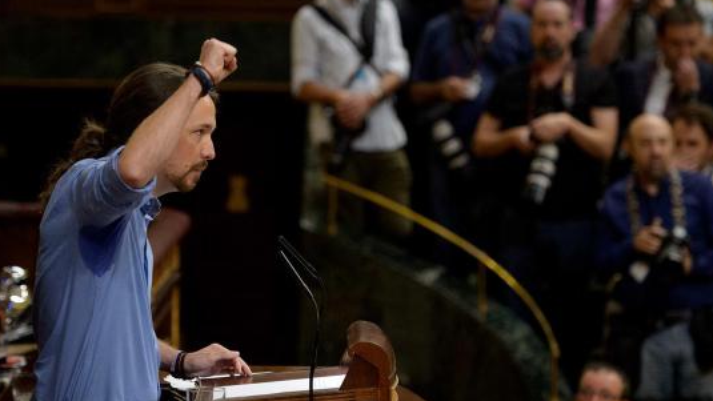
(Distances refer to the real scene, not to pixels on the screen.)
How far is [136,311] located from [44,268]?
223 mm

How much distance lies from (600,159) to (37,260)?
309 inches

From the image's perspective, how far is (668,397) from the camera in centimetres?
1371

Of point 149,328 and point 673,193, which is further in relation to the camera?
point 673,193

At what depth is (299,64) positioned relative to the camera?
16.2m

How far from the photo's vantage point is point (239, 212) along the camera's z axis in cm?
2043

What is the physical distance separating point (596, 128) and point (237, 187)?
244 inches

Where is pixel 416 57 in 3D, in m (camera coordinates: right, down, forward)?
(0.30, -0.72, 16.37)

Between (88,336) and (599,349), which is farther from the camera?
(599,349)

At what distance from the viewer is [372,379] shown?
7.08m

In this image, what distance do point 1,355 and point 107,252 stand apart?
11.0 feet

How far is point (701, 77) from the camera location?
15328 mm

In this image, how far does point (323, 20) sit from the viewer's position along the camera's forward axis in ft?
53.2

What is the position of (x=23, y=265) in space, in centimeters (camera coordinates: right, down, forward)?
(-133, 26, 1293)

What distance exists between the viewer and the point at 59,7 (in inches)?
790

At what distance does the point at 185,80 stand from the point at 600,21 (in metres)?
9.79

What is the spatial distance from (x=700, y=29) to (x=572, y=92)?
34.7 inches

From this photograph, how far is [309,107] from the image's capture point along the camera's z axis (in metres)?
19.1

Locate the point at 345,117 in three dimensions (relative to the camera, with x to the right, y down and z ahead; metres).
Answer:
(-0.05, -0.40, 15.85)

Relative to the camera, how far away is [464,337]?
15.6 m

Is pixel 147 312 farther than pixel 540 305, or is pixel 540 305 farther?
pixel 540 305
